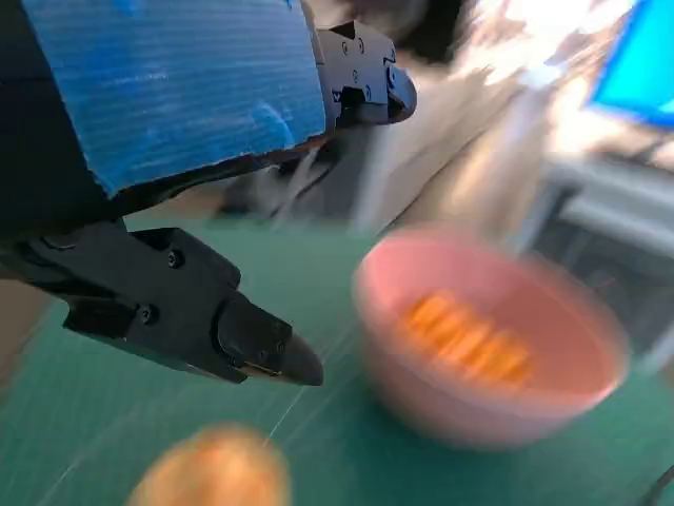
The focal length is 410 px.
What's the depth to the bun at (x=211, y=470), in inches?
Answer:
about 8.6 inches
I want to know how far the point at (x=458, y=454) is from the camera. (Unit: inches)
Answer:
about 12.4 inches
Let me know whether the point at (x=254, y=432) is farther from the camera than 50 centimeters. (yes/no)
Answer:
no
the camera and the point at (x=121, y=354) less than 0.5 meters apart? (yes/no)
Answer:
yes
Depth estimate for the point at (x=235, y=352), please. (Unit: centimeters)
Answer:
about 9.3 centimeters
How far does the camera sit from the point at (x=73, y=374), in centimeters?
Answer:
about 29.4 centimeters
